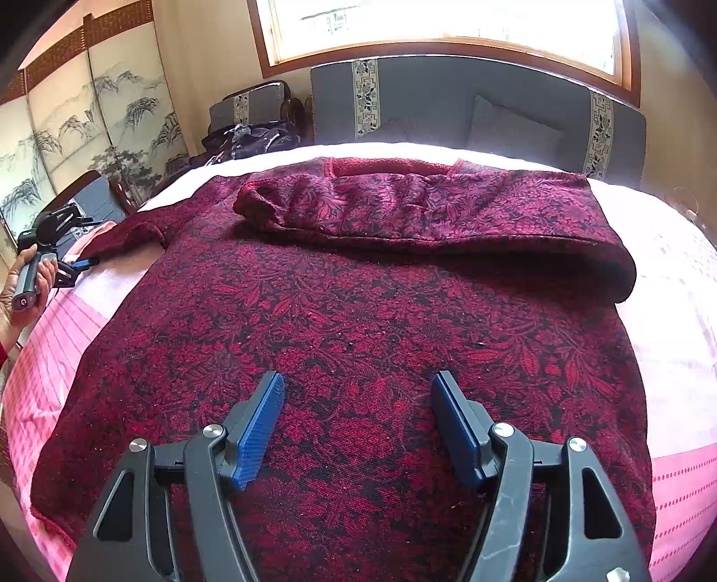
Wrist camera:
The scene depth at the surface at (x=319, y=499) is 9.0 cm.
The 3D distance between the surface at (x=363, y=152) and the surface at (x=407, y=149) comes to 7.4 cm.
In the real scene, the surface at (x=173, y=235) and the surface at (x=288, y=258) are separated by 19.2 cm, point to point.
distance from the surface at (x=240, y=146) to the surface at (x=319, y=499) is roughly 106.5 cm
In camera coordinates, the surface at (x=363, y=152) has a depth of 41.0 cm.
The surface at (x=407, y=149) sits 40.5 cm from the camera.
From the lens, the surface at (x=288, y=258) is about 21.2 cm away.
Of the two, the surface at (x=240, y=146) and the surface at (x=173, y=235), the farther is the surface at (x=240, y=146).
